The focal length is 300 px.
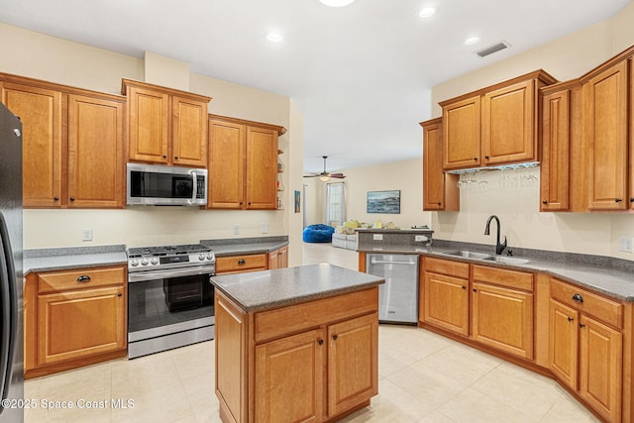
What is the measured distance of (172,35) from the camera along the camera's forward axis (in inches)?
114

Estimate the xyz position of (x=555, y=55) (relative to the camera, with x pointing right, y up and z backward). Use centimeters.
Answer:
(232, 152, -295)

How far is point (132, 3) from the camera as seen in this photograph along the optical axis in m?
2.45

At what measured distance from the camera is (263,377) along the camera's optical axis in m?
1.54

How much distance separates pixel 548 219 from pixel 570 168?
1.85 ft

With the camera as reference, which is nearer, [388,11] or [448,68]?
[388,11]

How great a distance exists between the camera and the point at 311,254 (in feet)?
28.3

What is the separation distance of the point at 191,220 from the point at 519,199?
3.72 m

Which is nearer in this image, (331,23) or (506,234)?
(331,23)

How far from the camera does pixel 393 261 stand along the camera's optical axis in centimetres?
355

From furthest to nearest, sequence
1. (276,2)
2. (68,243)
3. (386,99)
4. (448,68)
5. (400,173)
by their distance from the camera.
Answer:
(400,173) → (386,99) → (448,68) → (68,243) → (276,2)

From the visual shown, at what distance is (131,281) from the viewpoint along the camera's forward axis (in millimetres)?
2723

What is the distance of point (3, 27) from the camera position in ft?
8.94

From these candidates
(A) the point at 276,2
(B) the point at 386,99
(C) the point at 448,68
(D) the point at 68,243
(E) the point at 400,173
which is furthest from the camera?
(E) the point at 400,173

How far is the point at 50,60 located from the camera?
2.91 m

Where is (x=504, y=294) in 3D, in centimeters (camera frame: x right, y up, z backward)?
(170, -75, -274)

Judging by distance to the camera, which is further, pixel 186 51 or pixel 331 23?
pixel 186 51

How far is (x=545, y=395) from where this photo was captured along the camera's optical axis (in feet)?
7.45

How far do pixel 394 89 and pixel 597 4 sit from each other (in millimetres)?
2124

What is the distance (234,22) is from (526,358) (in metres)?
3.90

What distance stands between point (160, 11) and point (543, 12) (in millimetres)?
3199

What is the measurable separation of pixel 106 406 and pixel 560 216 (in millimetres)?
4123

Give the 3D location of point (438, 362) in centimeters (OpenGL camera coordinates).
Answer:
(111, -138, -277)
